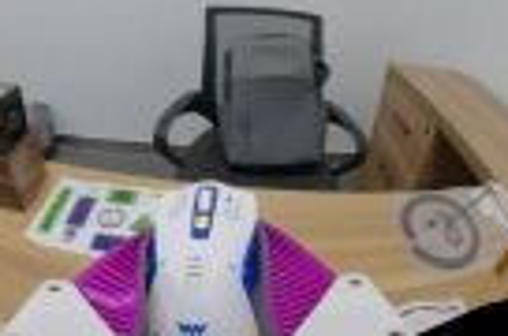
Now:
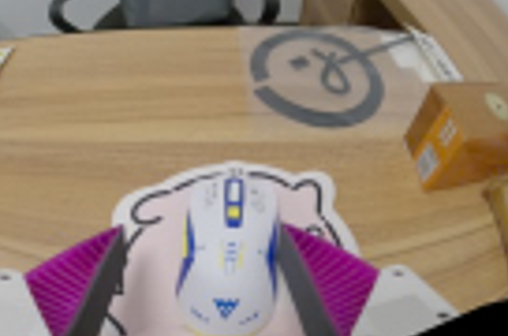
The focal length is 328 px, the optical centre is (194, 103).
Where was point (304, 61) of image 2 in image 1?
[434, 221]
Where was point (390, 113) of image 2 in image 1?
[485, 254]
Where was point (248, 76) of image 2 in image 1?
[402, 236]
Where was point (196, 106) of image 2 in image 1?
[376, 264]
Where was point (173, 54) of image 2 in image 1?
[345, 218]
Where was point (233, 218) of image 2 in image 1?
moved
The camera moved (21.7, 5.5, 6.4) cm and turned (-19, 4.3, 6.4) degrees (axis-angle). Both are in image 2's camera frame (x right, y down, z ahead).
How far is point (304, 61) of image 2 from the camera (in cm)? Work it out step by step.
In image 1: (434, 221)
Lens distortion: too large to triangulate
Depth by eye: about 36.2 cm
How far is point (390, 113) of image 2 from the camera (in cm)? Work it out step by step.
In image 1: (485, 254)
Lens distortion: too large to triangulate
Depth by eye: about 30.0 cm
